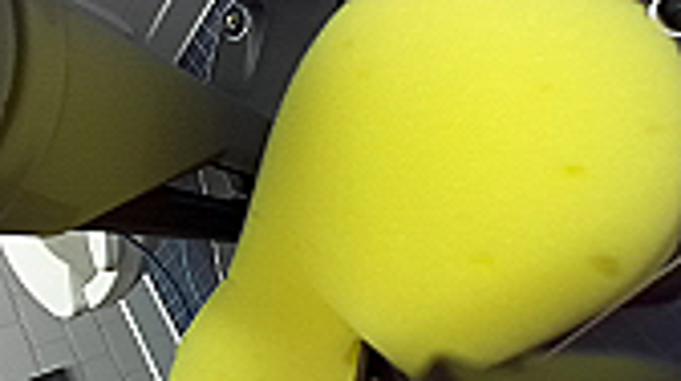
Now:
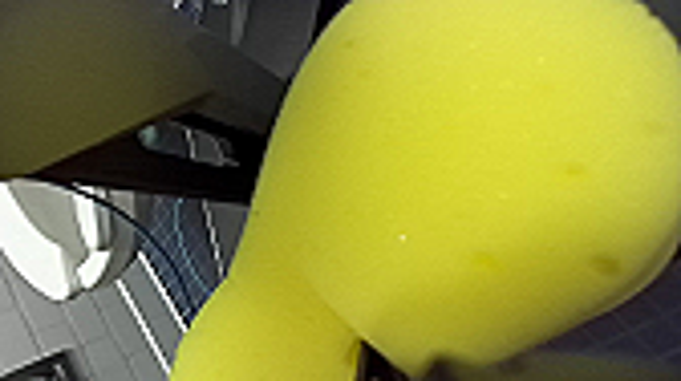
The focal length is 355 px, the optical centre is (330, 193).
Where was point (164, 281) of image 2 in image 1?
[165, 300]
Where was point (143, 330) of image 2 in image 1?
[143, 350]
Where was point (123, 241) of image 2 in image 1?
[130, 263]
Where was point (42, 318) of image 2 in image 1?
[43, 333]
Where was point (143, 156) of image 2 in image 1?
[162, 204]
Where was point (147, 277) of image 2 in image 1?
[149, 296]
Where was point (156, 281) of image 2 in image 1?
[157, 300]
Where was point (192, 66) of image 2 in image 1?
[210, 128]
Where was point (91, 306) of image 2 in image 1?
[92, 323]
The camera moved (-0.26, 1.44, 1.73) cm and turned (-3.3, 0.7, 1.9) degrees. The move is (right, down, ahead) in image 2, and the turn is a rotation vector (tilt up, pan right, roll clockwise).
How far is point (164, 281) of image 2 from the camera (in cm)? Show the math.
Match in image 1: (165, 300)
Lens distortion: small
Corrected for the turn = (165, 300) rotated by (3.3, -0.7, -1.9) degrees = (166, 284)
Disparity in y = 284 - 281 = 3 px, too small to triangulate
Estimated depth ≈ 109.3 cm
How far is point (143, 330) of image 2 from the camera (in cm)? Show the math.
Match in image 1: (143, 350)
Lens distortion: small
Corrected for the turn = (143, 350) rotated by (3.3, -0.7, -1.9) degrees = (147, 333)
Disparity in x = 147 - 143 = 4 px, too small to triangulate
Estimated depth ≈ 100.1 cm
